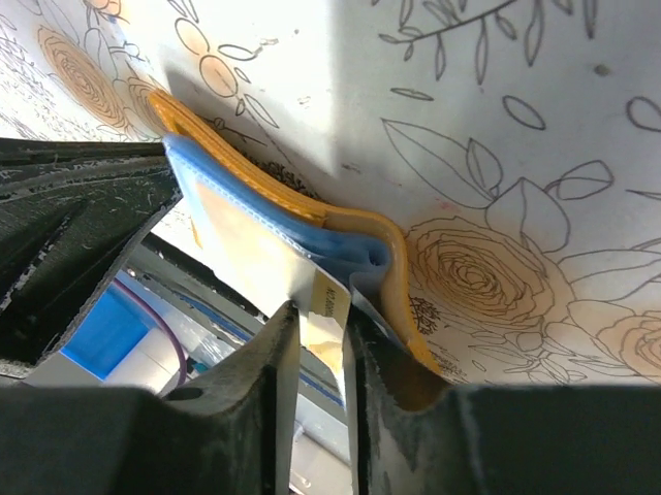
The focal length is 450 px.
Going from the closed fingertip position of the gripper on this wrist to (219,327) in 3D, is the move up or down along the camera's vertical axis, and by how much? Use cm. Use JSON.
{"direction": "down", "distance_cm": 4.0}

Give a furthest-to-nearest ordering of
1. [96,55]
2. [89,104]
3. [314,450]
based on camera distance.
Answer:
[314,450] > [89,104] > [96,55]

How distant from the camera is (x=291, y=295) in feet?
0.454

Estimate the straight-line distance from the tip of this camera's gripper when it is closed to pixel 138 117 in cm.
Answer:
8.9

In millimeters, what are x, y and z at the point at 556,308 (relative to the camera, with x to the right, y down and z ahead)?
(49, 13, 97)

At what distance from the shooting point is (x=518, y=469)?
0.100 feet

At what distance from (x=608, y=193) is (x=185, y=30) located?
9.1cm

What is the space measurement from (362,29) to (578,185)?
0.140ft

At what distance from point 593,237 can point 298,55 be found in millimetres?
62

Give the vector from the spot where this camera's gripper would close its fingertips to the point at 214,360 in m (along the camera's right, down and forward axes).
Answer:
(-0.148, 0.127, 0.428)

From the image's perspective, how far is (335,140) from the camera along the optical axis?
98 mm

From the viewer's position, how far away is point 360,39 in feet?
0.244

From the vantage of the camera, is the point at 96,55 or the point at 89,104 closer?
the point at 96,55

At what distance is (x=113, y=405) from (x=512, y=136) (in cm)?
6.6

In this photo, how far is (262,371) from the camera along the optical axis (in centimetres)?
8.6

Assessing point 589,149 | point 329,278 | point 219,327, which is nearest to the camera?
point 589,149

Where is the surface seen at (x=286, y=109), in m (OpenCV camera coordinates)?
(-0.010, -0.031, 0.100)

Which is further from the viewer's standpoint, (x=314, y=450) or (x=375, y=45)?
(x=314, y=450)

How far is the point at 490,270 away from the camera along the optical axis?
0.329 feet

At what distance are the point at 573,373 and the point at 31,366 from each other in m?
0.154

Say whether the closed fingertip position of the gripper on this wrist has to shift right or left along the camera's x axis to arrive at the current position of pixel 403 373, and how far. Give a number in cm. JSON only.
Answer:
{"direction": "right", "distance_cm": 1.7}

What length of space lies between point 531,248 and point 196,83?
8.8 centimetres

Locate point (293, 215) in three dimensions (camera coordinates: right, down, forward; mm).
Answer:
(-9, -8, 114)

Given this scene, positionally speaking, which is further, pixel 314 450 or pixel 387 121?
pixel 314 450

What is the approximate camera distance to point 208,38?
3.83 inches

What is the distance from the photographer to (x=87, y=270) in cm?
14.1

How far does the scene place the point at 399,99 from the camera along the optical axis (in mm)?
79
